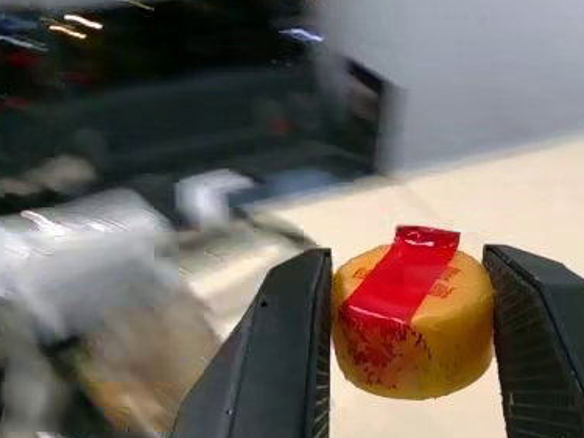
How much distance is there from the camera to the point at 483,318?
8.9 cm

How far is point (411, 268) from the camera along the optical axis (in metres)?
0.097

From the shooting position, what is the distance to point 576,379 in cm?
6.2

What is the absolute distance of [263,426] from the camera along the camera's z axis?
6.2 centimetres

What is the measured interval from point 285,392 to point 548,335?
0.031 m

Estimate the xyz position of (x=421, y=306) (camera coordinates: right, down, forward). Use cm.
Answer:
(1.9, 1.3, 8.8)

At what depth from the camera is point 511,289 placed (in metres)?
0.084

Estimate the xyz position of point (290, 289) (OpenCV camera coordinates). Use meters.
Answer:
(0.000, 0.009, 0.080)

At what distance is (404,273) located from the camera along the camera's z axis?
9.6 cm

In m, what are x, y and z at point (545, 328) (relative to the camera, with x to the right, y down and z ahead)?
(0.030, 0.013, 0.070)

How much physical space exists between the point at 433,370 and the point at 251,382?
0.032 m

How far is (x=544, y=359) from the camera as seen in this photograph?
0.070 meters

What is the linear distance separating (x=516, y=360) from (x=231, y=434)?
41mm

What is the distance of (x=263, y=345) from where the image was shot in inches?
2.80

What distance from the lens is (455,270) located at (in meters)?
0.096
